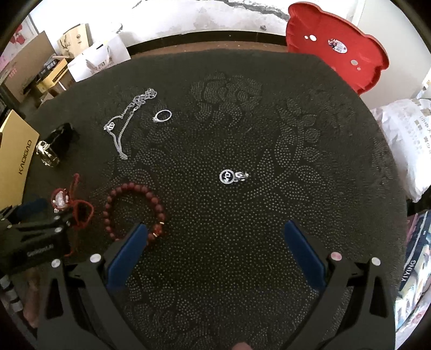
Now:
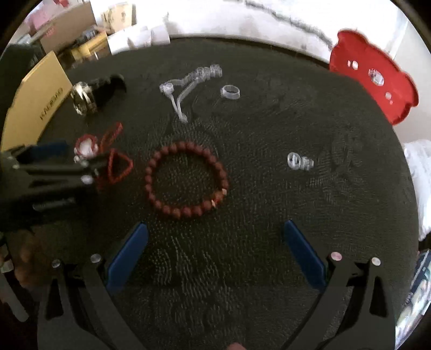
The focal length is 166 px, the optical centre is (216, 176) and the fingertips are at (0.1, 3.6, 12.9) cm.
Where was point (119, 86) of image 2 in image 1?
[74, 132]
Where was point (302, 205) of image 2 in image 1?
[239, 222]
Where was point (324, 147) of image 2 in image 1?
[264, 152]
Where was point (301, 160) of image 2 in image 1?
[234, 176]
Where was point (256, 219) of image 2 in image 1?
[195, 242]
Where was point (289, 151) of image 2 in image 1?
[222, 169]
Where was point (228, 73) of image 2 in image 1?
[164, 93]
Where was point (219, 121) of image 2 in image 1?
[155, 152]
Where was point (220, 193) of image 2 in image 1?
[159, 225]
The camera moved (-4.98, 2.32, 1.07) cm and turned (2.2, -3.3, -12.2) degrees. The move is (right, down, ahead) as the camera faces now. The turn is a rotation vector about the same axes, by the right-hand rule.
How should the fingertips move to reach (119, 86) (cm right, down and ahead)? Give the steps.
In image 1: (74, 132)
Lens distortion: large, but it mostly cancels out here
Without the rotation = (74, 132) rotated by (-2.2, 3.3, 12.2) degrees = (102, 114)
Shift in y = 114 − 86 = 28 px
Pixels from centre = 114 − 176 = -62 px
Depth = (focal length × move down − pixels from centre × move ahead) / shift = (166 × 2.32 − (-62) × 1.07) / 28 = (385.12 − (-66.34)) / 28 = 451.46 / 28 = 16.1 cm
Right of the camera ≈ -12.3 cm
Down from the camera ≈ -11.4 cm
Offset = (right, down, depth) − fingertips = (-12.3, -11.4, 16.1) − (0.1, 3.6, 12.9) = (-12.4, -15.0, 3.2) cm
Would the fingertips close on that exact spot? no
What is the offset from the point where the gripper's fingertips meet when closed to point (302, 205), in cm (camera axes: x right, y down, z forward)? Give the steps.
In image 1: (239, 222)
Lens distortion: too large to triangulate
Depth ≈ 11.7 cm
Right of the camera ≈ 6.8 cm
Down from the camera ≈ 2.3 cm
Offset = (right, down, depth) − fingertips = (6.8, 2.3, 11.7) − (0.1, 3.6, 12.9) = (6.7, -1.3, -1.2) cm
Would the fingertips close on that exact spot? no
